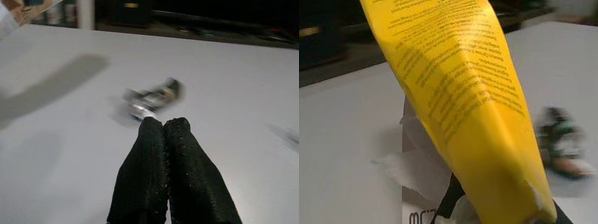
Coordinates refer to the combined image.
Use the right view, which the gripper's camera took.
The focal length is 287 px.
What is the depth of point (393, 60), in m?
0.086
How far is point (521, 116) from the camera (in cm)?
7.1
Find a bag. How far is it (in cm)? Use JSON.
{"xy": [458, 97], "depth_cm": 7.1}
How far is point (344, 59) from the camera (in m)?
0.915
